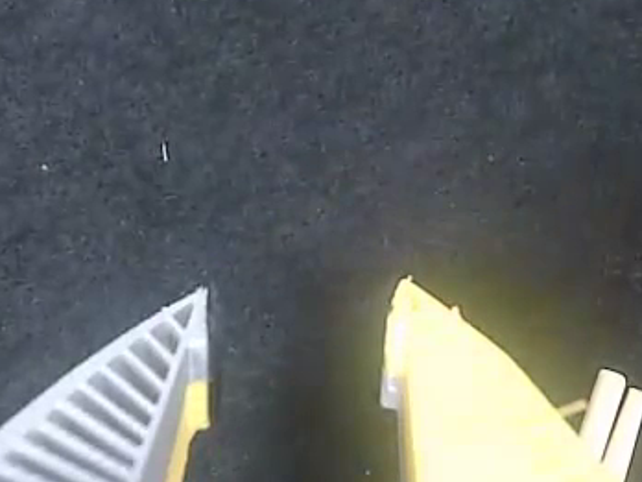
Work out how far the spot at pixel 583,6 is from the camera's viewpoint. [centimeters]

Approximately 16.4 cm.

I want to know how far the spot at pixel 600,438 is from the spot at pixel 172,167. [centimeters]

Approximately 10.5 cm.

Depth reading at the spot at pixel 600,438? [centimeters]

Approximately 18.0 cm.

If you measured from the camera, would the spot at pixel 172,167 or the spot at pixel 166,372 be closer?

The spot at pixel 166,372.

